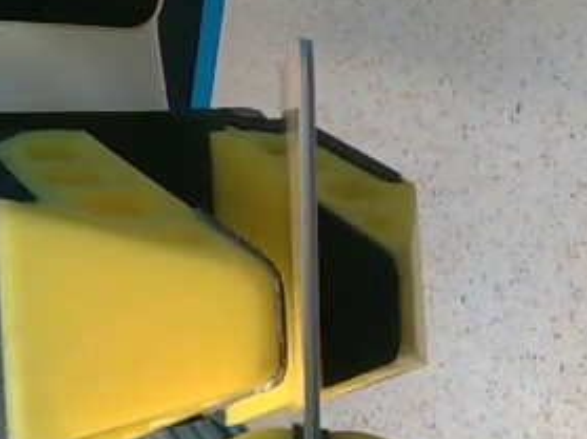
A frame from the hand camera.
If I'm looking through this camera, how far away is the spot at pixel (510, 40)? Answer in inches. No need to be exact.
16 inches

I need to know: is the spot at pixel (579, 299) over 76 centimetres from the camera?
no

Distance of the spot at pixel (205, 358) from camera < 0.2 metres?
yes

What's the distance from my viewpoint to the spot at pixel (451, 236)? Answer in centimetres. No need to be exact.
45 centimetres

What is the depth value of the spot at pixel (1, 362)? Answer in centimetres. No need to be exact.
11 centimetres

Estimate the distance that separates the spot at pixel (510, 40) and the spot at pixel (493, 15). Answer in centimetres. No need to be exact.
2 centimetres

